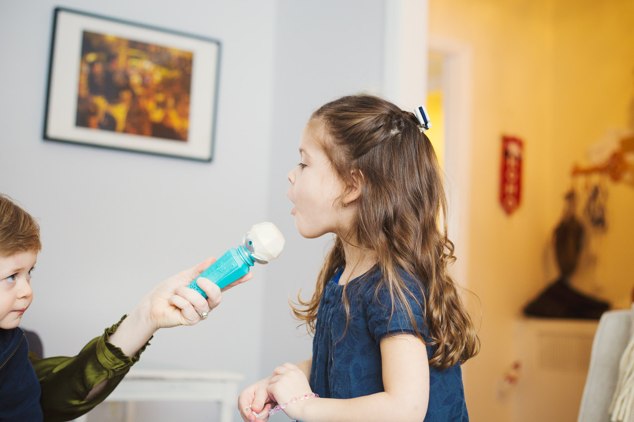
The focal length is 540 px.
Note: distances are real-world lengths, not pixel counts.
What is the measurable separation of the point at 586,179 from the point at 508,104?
67 cm

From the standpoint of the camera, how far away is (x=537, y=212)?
3320mm

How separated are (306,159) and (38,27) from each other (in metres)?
1.57

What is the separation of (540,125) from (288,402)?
3064mm

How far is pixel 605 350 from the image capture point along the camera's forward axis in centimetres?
135

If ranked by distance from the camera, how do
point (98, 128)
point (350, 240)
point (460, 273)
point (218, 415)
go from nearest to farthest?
point (350, 240) → point (218, 415) → point (98, 128) → point (460, 273)

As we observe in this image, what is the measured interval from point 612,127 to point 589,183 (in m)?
0.36

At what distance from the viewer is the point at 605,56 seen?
334 cm

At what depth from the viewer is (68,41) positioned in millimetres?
2047

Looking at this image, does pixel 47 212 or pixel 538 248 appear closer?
pixel 47 212

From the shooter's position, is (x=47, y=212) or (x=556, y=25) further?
(x=556, y=25)

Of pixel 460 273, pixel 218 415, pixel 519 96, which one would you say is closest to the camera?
pixel 218 415

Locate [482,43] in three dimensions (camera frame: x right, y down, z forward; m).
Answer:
(0.97, -0.99, 3.16)

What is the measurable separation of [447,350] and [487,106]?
2.54 meters

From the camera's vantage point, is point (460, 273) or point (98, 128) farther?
point (460, 273)

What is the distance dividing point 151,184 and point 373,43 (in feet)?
3.46

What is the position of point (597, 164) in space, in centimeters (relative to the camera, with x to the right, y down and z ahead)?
(170, -28, 324)

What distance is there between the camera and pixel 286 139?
87.4 inches

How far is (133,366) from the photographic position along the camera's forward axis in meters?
2.04

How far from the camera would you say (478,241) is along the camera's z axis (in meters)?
3.05

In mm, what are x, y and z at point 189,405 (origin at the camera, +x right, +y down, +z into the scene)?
(-498, 761, 2088)

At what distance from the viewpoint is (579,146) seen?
337cm

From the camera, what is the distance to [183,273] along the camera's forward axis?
0.96 m
